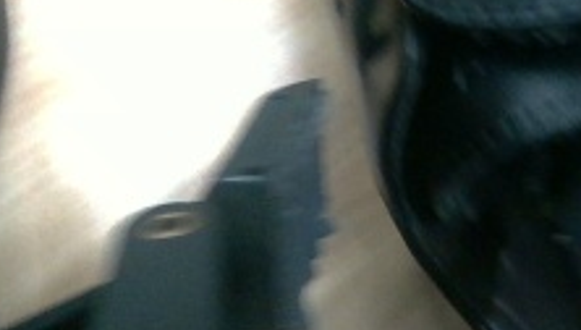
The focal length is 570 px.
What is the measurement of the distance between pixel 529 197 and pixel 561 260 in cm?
1.1

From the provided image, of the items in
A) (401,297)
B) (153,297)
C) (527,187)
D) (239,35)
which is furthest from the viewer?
(239,35)

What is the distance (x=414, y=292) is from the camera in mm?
152

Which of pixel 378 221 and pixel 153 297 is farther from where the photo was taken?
pixel 378 221

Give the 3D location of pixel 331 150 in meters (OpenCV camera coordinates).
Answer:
(0.012, -0.004, 0.166)

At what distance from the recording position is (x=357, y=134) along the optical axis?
168mm

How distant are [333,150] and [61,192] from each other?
7.3cm

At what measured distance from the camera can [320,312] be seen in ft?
0.497

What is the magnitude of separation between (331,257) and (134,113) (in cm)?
7.0

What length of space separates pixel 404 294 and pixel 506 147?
8.3 cm

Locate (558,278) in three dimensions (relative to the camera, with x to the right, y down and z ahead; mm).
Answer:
(43, 19, 88)

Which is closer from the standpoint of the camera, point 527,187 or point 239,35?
point 527,187

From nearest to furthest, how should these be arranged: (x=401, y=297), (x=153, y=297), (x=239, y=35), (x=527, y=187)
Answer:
(x=153, y=297), (x=527, y=187), (x=401, y=297), (x=239, y=35)

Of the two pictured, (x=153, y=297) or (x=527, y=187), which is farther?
(x=527, y=187)

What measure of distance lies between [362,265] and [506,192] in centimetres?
7.4

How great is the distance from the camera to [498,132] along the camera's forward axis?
0.253 feet

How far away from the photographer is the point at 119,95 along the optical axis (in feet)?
0.569

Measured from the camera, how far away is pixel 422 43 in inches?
3.24

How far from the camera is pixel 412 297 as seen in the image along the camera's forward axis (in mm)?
152

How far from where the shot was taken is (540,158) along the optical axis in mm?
82

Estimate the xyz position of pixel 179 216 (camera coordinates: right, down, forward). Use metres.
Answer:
(-0.014, 0.006, 0.076)

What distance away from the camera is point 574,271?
0.085m

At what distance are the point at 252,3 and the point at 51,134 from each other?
70 millimetres
